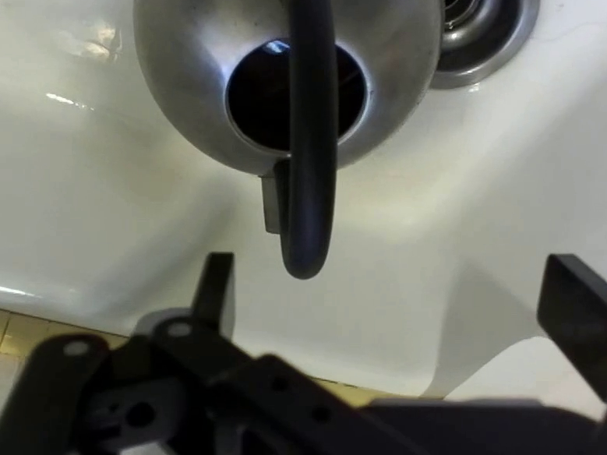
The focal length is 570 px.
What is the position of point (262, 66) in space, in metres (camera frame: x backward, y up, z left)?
(-0.310, 0.088, 0.022)

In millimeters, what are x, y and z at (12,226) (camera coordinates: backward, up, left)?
(-374, 1, 194)

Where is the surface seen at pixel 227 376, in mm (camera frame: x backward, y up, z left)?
(-93, -24, 12)

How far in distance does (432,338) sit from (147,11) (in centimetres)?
34.7

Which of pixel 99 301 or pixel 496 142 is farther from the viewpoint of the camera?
pixel 496 142

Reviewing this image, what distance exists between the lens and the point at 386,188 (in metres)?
0.524

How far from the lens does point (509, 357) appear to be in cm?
42.8

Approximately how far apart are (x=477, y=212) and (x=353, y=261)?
0.382 feet

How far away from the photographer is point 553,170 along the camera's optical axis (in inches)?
17.65

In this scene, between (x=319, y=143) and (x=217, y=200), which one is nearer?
(x=319, y=143)

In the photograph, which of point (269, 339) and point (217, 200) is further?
point (217, 200)

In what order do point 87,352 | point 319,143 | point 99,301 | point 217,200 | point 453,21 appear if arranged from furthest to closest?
point 217,200, point 453,21, point 99,301, point 319,143, point 87,352

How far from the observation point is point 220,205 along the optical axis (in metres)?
0.472

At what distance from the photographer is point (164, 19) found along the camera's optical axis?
30.2 centimetres

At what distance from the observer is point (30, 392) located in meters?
0.094

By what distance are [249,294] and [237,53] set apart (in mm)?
208

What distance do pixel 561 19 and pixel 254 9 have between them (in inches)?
9.83

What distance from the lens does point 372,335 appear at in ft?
1.582

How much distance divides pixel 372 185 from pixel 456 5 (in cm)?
16.7

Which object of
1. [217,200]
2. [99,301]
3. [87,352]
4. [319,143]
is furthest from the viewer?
[217,200]

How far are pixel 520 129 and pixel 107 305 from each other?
34.8 cm

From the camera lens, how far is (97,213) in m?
0.409

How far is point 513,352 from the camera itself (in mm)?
425
